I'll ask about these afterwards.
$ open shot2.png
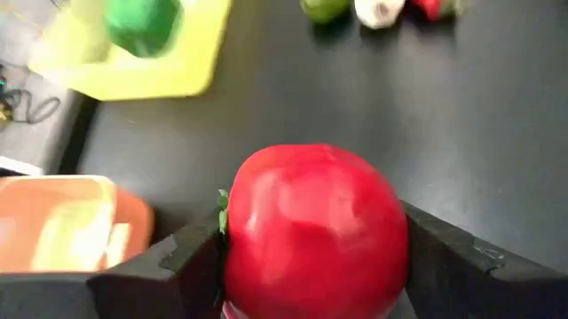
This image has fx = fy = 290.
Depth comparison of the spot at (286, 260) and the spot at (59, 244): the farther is the spot at (59, 244).
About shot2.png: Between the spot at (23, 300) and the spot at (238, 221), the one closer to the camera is the spot at (23, 300).
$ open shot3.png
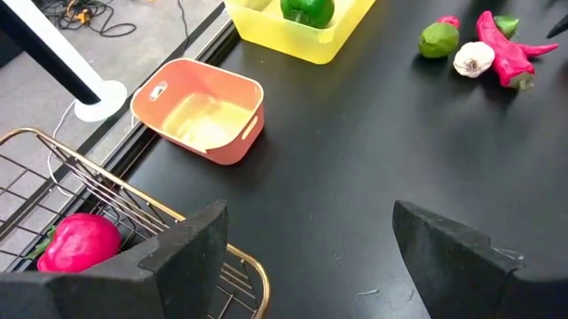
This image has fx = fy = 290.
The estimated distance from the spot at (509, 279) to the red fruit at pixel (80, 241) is 32.4 centimeters.
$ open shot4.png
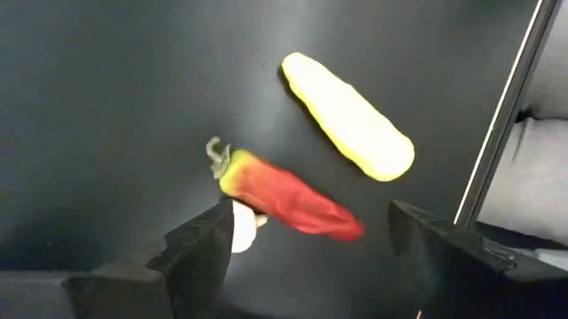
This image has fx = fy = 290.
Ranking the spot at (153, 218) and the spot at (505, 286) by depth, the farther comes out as the spot at (153, 218).
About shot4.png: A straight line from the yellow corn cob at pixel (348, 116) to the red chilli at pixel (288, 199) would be 7.4 centimeters long.
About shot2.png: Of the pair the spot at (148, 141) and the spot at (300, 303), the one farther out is the spot at (148, 141).
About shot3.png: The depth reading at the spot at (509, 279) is 5.6 centimeters.
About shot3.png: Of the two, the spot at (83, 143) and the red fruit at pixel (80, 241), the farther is the spot at (83, 143).
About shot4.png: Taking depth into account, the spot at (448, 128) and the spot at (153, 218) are 26.1 centimeters apart.
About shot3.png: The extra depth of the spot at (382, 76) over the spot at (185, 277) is 33.2 centimeters.
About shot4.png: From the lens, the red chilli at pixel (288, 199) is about 20.5 centimeters away.
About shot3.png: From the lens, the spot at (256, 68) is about 43.9 centimeters away.
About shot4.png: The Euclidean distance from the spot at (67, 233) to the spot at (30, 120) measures 8.3 centimeters.
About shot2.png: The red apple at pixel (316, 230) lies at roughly 7.4 centimeters from the camera.
